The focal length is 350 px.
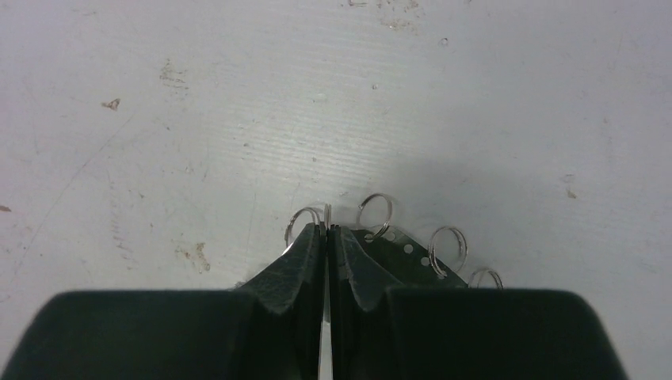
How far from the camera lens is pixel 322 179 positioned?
17.3 cm

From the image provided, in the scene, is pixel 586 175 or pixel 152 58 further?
pixel 152 58

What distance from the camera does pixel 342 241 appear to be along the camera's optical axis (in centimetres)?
12.0

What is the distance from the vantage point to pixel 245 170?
0.178m

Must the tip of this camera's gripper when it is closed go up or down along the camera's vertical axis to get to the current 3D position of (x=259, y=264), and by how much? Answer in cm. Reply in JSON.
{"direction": "down", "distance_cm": 2.0}

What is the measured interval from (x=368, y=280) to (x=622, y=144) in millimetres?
147

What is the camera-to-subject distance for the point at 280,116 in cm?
17.5

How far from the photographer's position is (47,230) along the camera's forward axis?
194mm

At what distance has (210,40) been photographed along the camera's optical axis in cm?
18.0

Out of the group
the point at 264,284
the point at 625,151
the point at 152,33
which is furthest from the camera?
the point at 152,33

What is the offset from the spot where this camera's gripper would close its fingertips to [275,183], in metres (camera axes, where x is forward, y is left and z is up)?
(0.026, 0.027, 0.021)

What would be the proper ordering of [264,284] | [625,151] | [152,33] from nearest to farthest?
[264,284]
[625,151]
[152,33]

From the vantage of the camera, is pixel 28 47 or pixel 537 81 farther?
pixel 28 47

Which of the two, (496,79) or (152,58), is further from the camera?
(152,58)

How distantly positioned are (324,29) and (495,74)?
8.6cm

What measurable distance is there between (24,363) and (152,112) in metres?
0.180

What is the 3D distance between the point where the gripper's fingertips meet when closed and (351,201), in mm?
27

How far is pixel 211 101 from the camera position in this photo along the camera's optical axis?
0.180 meters

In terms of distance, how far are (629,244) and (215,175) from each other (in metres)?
0.200

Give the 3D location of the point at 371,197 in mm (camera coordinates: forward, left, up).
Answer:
(169, -18, -4)

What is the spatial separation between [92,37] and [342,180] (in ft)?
0.530

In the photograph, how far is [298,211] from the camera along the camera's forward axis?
174 mm

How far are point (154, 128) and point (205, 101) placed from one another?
0.033m

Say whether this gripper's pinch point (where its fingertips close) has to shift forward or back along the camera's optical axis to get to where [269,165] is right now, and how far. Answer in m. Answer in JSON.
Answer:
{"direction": "forward", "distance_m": 0.027}

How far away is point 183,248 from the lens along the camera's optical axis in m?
0.183

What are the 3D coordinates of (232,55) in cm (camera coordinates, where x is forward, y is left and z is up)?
(17.8, 5.3, 7.0)

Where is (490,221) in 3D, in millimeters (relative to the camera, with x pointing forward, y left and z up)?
(162, -74, -15)
